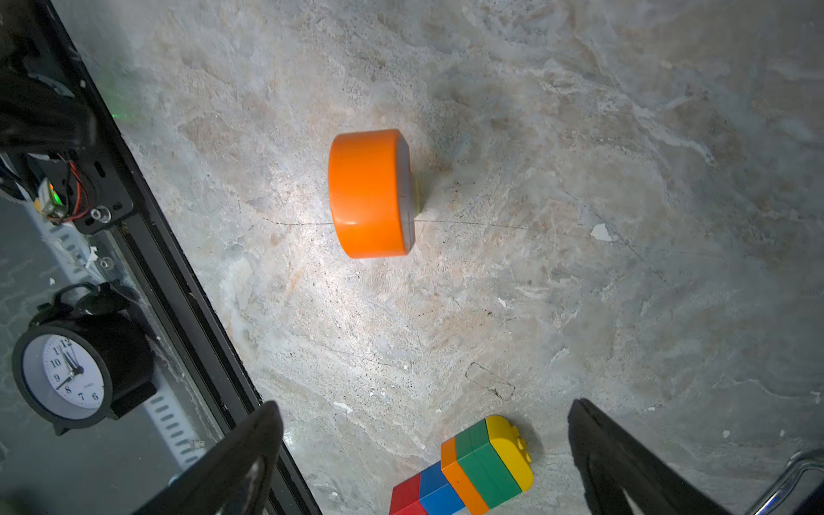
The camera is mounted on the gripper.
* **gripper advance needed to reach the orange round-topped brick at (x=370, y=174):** 6.8 cm
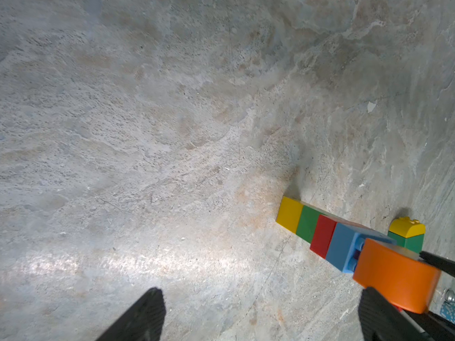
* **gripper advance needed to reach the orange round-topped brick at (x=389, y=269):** 4.9 cm
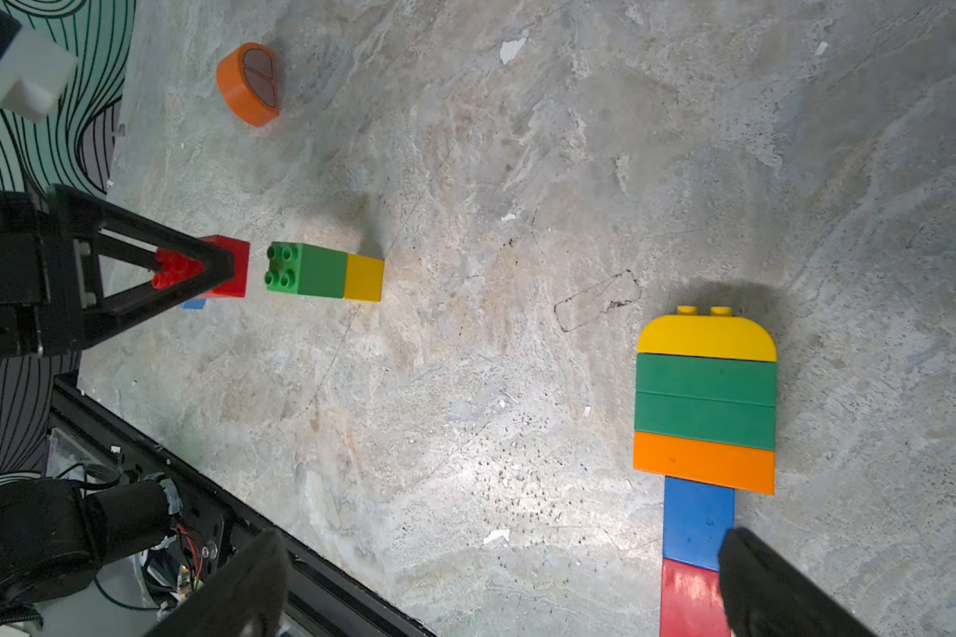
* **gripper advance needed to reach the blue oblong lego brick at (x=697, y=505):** 9.2 cm
